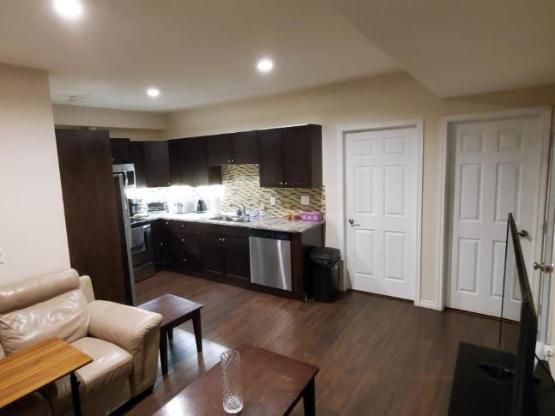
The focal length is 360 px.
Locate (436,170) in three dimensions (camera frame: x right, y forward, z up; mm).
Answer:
(1541, 3828, 375)

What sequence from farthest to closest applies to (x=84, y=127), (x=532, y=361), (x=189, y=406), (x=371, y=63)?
(x=84, y=127) > (x=371, y=63) > (x=189, y=406) > (x=532, y=361)

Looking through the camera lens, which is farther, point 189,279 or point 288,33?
point 189,279

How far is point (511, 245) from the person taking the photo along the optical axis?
183 centimetres

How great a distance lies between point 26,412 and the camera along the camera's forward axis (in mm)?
1823

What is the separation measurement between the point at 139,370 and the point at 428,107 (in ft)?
11.4

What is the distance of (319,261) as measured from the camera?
162 inches

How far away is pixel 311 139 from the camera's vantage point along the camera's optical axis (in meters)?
4.25

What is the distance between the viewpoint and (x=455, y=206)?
385 centimetres

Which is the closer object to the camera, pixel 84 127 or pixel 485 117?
pixel 485 117

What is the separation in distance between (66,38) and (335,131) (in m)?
2.97

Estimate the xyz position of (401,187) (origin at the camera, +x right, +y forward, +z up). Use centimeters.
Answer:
(130, 407, 22)

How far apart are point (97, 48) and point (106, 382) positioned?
2.20 metres

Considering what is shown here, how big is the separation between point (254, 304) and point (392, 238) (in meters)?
1.72

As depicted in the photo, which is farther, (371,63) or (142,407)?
(371,63)

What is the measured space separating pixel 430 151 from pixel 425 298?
155 centimetres

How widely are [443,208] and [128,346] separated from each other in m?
3.17

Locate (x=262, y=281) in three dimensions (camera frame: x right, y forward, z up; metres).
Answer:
(-0.21, 4.45, -0.91)

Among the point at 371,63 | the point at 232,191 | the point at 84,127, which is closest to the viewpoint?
the point at 371,63

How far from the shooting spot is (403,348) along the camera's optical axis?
3227mm

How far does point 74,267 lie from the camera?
3.13 metres

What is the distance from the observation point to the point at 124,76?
304 cm

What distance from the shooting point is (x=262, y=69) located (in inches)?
126
